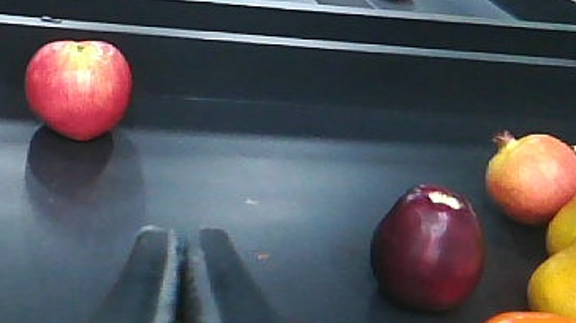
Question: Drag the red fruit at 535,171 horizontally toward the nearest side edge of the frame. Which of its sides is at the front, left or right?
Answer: Right

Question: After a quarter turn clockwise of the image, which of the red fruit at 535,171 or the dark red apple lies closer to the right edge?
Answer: The red fruit

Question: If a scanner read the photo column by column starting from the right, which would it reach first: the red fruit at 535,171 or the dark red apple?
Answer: The red fruit

